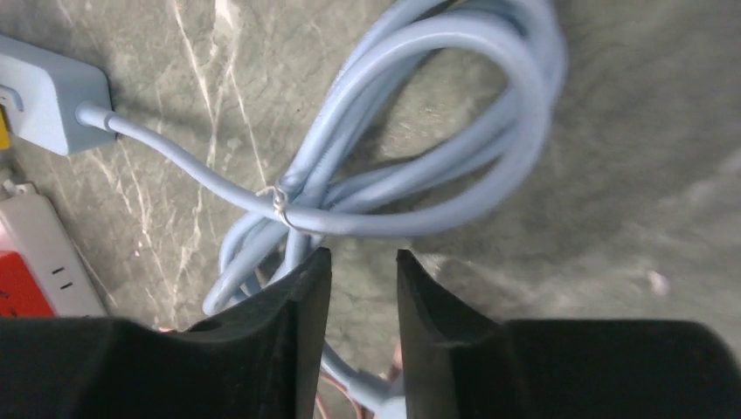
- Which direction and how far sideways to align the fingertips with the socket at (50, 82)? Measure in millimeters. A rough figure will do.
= 146 left
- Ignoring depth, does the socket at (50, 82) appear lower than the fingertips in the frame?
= no
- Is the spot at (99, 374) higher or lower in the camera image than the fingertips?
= lower
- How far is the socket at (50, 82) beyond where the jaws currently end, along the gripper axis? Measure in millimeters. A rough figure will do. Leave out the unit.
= 74
